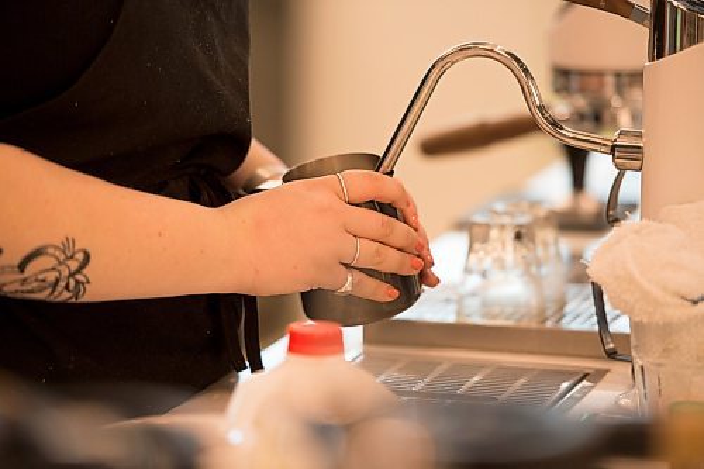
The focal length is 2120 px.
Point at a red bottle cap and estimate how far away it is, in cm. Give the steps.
Pixel: (316, 338)
Edge pixels: (289, 337), (341, 338)
Span in pixels = √((341 - 289)² + (338 - 337)²) = 52 px
Physical span ≈ 3.6 cm
Depth = focal length × physical span / span in pixels = 2120 × 3.6 / 52 = 146.8 cm
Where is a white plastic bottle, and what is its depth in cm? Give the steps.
Pixel: (300, 402)
Edge pixels: (233, 461), (348, 362)
Span in pixels = √((348 - 233)² + (461 - 362)²) = 152 px
Physical span ≈ 10.4 cm
Depth = focal length × physical span / span in pixels = 2120 × 10.4 / 152 = 145.1 cm
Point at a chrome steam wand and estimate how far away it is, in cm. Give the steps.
Pixel: (534, 102)
Edge pixels: (416, 90), (641, 138)
Span in pixels = √((641 - 416)² + (138 - 90)²) = 230 px
Physical span ≈ 20.1 cm
Depth = focal length × physical span / span in pixels = 2120 × 20.1 / 230 = 185.3 cm
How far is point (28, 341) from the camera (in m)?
1.834
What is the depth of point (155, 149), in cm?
184.2
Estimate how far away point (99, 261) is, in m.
1.675
